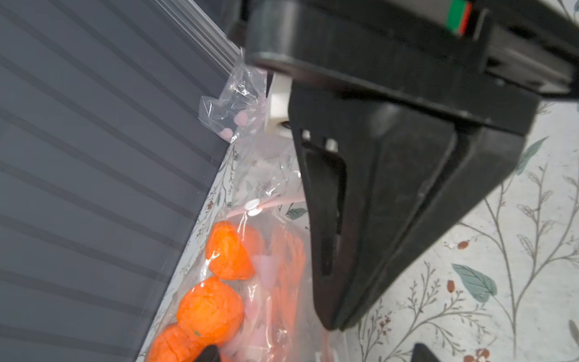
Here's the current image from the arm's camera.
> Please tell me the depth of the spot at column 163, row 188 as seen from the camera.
21.3 inches.
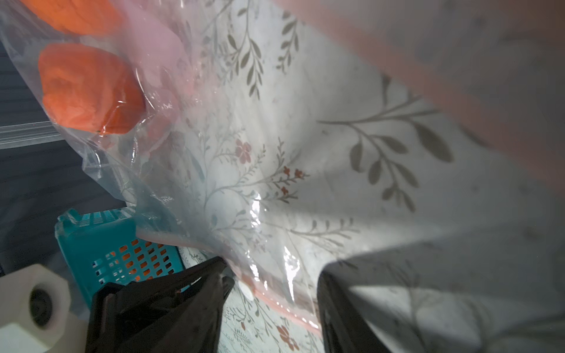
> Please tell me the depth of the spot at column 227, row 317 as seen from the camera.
9.2 inches.
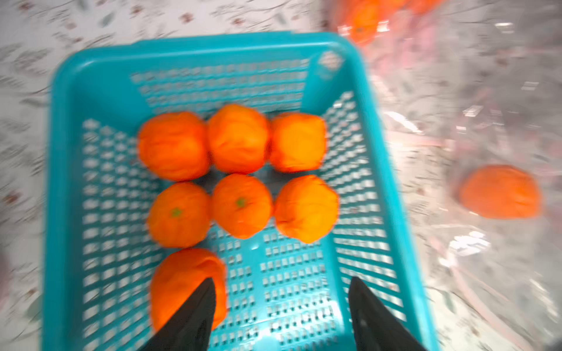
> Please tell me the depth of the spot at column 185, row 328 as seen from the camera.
2.6 inches.
